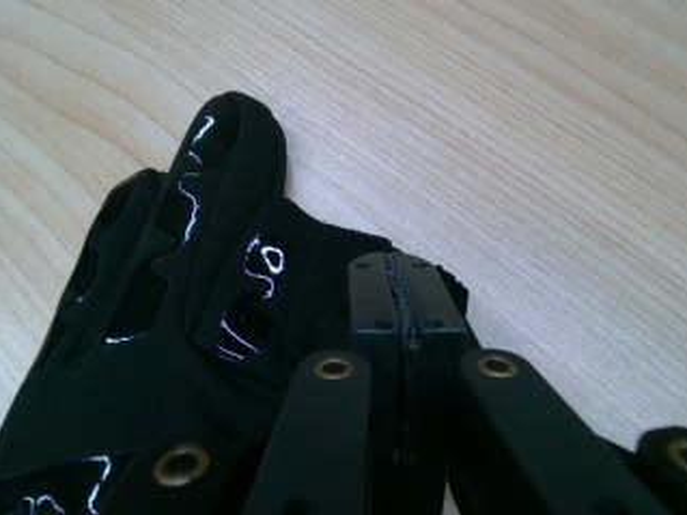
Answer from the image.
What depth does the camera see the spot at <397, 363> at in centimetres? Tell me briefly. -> 7.3 cm.
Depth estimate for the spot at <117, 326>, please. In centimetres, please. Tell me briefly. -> 9.6 cm, roughly.
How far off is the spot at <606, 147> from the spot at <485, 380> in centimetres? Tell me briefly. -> Approximately 10.6 cm.
